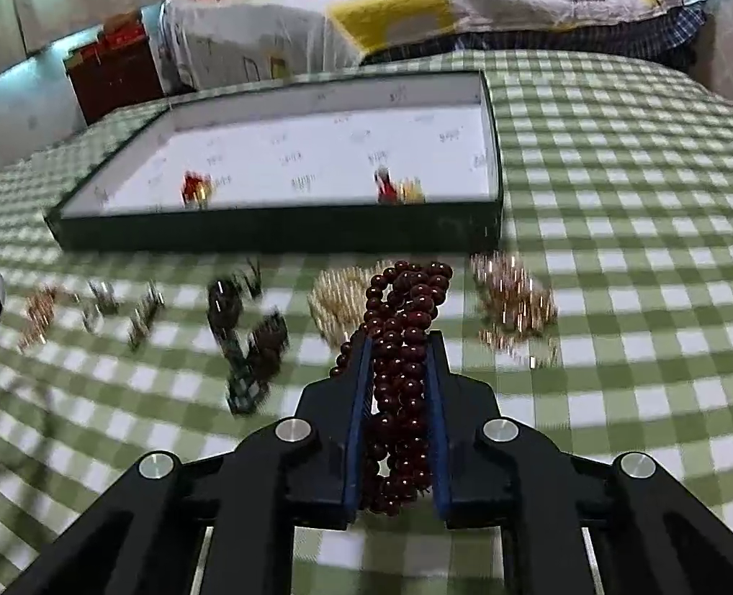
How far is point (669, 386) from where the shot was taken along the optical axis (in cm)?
15.0

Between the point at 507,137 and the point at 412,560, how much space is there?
0.295 m

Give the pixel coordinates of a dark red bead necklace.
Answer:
[402, 341]

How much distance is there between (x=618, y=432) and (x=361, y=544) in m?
0.102

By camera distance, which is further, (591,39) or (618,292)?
(591,39)

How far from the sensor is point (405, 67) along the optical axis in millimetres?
512

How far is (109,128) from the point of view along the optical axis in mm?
514

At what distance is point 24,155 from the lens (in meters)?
1.920

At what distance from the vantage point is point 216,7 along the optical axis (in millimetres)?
1033

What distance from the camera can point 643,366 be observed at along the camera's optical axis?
160 mm

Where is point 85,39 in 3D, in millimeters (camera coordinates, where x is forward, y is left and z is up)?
(1752, 1579, 1314)

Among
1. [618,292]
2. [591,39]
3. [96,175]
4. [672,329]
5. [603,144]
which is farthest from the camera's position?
[591,39]

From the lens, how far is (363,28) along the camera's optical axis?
57.1cm

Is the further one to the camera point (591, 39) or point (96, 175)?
point (591, 39)

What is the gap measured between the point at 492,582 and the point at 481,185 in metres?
0.227

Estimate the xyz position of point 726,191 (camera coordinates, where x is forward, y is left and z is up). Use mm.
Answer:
(228, -251, 65)

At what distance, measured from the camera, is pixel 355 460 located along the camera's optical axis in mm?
74

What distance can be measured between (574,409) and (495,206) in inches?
4.06
